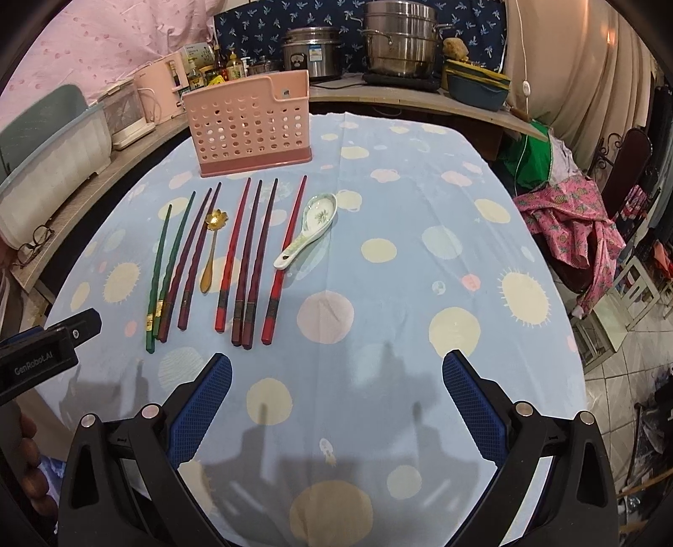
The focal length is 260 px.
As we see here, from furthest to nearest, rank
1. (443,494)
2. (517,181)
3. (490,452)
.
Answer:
(517,181), (443,494), (490,452)

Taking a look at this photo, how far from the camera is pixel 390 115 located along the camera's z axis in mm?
701

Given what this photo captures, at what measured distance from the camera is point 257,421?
15.7 centimetres

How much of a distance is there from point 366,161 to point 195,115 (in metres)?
0.27

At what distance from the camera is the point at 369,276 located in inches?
9.12

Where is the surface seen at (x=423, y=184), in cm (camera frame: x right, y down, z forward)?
(11.7, -13.4, 32.8)

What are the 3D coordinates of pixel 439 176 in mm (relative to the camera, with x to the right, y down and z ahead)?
(151, -158, 345)

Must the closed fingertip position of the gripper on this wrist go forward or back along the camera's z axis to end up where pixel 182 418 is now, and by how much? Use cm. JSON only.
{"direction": "back", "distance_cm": 6.5}

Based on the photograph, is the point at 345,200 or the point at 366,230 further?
the point at 345,200

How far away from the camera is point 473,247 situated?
0.25 m

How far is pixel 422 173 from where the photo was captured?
0.35 metres

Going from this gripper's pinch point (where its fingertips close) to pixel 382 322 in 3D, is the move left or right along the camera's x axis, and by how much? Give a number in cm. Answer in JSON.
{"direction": "right", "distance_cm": 3.4}

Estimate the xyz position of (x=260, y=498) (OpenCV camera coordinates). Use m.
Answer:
(-0.051, 0.142, 0.122)

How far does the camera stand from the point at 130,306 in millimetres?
216

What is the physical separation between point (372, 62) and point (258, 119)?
750 mm

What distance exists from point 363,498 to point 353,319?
13.7 centimetres

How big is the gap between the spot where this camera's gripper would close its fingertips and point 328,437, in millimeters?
70

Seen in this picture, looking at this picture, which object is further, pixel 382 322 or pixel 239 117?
pixel 239 117

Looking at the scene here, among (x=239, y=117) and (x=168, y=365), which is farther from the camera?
(x=239, y=117)

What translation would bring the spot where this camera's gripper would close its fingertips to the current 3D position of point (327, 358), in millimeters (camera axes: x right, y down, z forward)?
(-9, 19, 58)

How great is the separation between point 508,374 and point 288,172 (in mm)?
365

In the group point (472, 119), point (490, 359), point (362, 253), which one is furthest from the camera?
point (472, 119)

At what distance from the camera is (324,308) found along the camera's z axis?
0.21 m

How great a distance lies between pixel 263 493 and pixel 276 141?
0.41 metres

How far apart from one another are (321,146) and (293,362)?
37.2cm

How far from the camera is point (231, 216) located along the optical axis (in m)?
0.29

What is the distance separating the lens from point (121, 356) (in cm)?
18.1
